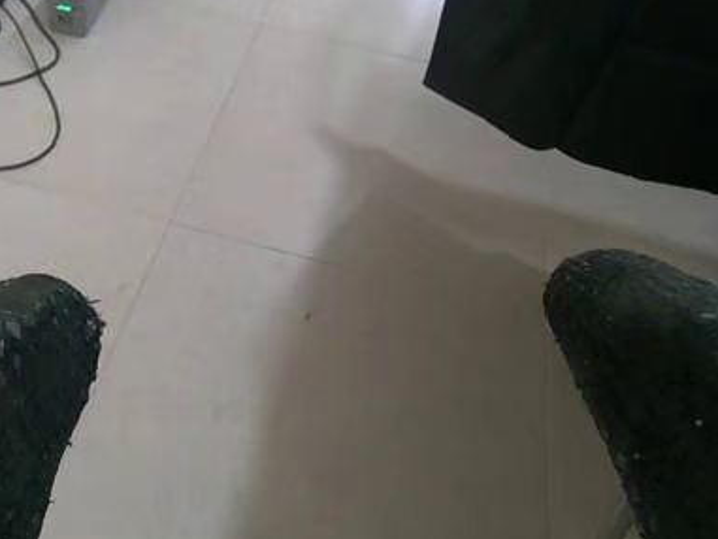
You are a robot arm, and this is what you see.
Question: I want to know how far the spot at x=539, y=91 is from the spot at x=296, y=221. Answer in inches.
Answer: 14.6 in

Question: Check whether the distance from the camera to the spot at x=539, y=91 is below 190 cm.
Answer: yes

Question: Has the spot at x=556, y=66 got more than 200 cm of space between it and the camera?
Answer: no

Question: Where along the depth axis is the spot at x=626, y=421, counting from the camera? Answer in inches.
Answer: 3.5 in

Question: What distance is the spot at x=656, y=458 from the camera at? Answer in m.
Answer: 0.083 m

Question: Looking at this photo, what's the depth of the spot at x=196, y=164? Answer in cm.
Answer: 109.4 cm

